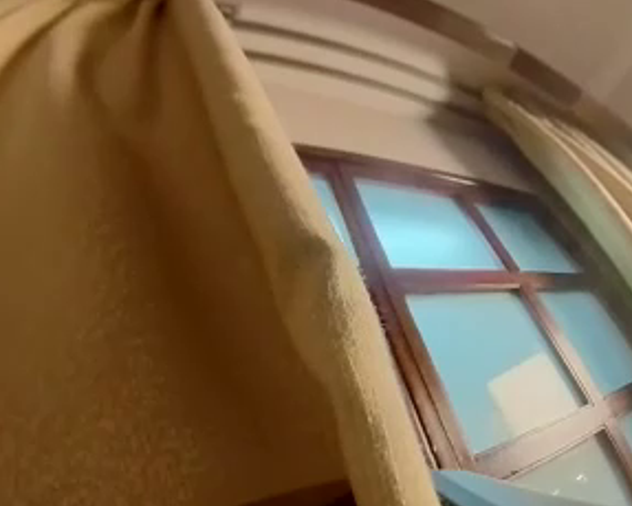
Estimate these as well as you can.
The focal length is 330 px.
distance to the point at column 580, row 146 minus distance to the point at column 606, row 317: 147mm
the point at column 597, row 381 to the point at column 219, row 185 dist: 568mm
more distant of the point at column 426, row 366 / the point at column 593, row 346: the point at column 593, row 346
depth reading for the point at column 597, row 381: 368mm
depth reading for the point at column 467, row 150: 844mm
the point at column 219, row 185 camera depth: 163mm
